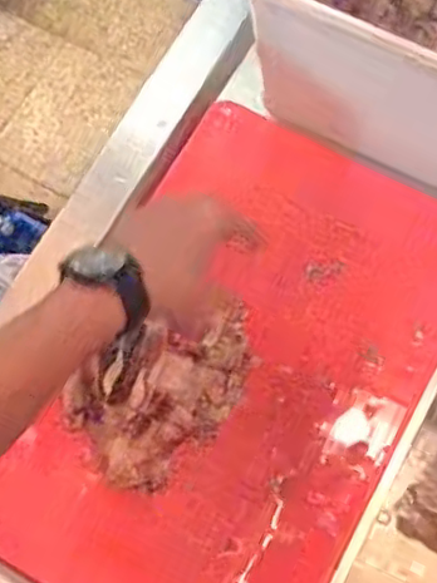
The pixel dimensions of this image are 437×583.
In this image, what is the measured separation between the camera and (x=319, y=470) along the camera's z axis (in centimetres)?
61.5

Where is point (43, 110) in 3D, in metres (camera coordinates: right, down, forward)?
(-0.379, -0.394, 1.633)

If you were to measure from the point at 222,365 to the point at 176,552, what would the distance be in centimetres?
15.3

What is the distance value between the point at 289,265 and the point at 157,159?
165 mm

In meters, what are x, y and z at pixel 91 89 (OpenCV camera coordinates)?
(-0.278, -0.444, 1.641)

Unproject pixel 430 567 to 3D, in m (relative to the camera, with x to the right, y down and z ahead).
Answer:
(0.234, 0.306, 0.816)

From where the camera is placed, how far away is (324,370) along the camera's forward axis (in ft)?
2.08

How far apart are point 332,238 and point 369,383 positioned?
5.30 inches

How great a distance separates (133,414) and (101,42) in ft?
4.49

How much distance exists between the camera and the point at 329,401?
0.63m

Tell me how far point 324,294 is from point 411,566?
37.1 cm

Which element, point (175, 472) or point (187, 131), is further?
point (187, 131)

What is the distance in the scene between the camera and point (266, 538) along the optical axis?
607 millimetres

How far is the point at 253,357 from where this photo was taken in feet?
2.07

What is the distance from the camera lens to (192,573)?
23.73 inches

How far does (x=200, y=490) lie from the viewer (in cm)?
61.2

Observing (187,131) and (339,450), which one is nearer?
(339,450)

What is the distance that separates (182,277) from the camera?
62.5cm

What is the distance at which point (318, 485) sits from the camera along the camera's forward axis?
612mm

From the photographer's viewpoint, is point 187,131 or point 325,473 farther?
point 187,131

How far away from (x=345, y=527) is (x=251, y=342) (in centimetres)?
16.9
